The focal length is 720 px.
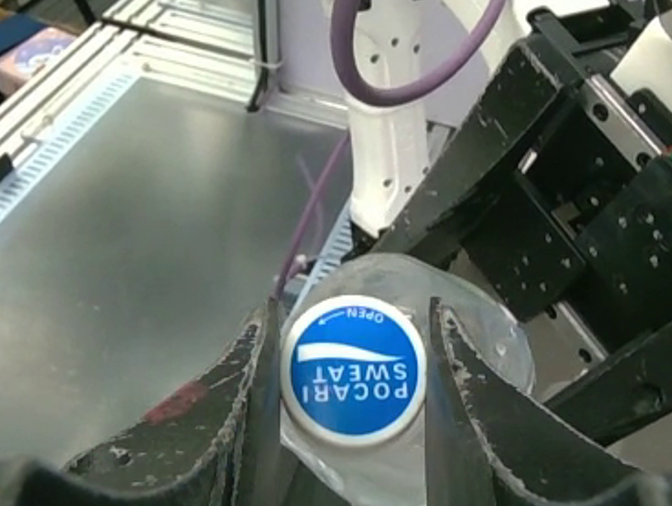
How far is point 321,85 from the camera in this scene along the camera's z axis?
93.2cm

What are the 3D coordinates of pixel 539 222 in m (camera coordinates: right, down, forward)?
(0.069, -0.010, 0.239)

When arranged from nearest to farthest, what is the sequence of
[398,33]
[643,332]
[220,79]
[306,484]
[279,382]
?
[279,382] → [643,332] → [398,33] → [306,484] → [220,79]

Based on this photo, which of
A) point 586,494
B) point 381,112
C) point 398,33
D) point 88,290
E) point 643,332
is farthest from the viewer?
point 88,290

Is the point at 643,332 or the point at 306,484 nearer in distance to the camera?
the point at 643,332

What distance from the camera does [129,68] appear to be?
38.86 inches

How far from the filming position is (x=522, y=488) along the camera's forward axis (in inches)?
2.50

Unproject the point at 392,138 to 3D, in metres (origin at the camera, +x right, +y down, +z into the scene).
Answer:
(0.045, -0.089, 0.555)

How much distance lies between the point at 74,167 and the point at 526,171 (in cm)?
72.2

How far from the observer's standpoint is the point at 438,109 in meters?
0.91

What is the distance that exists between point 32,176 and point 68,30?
0.91m

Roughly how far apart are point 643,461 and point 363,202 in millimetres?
340

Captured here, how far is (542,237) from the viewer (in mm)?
240

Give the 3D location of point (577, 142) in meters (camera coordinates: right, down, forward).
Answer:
(0.078, -0.036, 0.226)

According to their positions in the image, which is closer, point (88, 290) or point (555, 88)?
point (555, 88)

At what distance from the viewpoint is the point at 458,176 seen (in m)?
0.23

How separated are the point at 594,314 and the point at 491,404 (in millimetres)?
163

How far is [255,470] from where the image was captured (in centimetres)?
7.7

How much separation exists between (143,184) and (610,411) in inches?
28.15

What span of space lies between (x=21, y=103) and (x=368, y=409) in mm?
927

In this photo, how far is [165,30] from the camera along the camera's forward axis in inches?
41.35

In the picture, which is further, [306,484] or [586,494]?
[306,484]

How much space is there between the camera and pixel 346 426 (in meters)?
0.13
